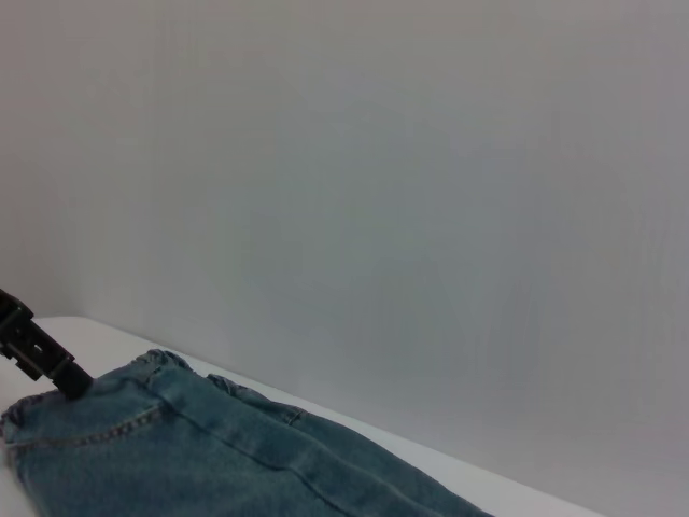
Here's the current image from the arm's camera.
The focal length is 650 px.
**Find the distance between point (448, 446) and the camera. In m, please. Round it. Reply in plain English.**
The z-distance from the camera to point (448, 446) is 0.51 m.

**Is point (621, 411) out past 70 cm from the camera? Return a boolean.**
False

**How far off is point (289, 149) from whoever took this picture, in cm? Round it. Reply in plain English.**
Relative to the camera, point (289, 149) sits at a depth of 59 cm.

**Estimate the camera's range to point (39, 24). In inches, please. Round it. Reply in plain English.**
Point (39, 24) is at a depth of 33 in.

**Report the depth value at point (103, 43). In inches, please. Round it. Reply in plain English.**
Along the camera's viewing axis, point (103, 43) is 30 in out.

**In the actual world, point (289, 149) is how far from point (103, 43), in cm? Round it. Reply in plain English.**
The real-world distance between point (289, 149) and point (103, 43) is approximately 32 cm.

